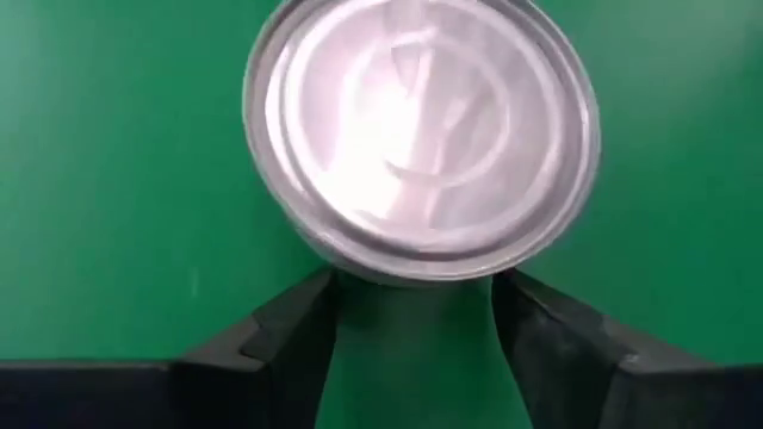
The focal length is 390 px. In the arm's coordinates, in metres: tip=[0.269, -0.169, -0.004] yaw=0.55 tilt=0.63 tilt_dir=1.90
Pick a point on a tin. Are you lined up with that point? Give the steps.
Tin: pixel (425, 131)
Where the gripper would land if it went straight down: (420, 285)
Error right in the image ≈ -0.007 m
Error up in the image ≈ 0.028 m
Image right, in the arm's axes = (cos(yaw), sin(yaw)) = (cos(0.55), sin(0.55)) = (0.853, 0.523)
Image up, in the arm's axes = (-sin(yaw), cos(yaw)) = (-0.523, 0.853)
Move = error right × image right + error up × image up = -0.007 × (0.853, 0.523) + 0.028 × (-0.523, 0.853) = (-0.021, 0.020) m
Target = tip + move = (0.269, -0.169) + (-0.021, 0.020) = (0.248, -0.149) m
Length of the move = √((-0.021)² + 0.020²) = 0.029 m
Lined up (within 0.02 m)? 0.029 ≥ 0.02, so no
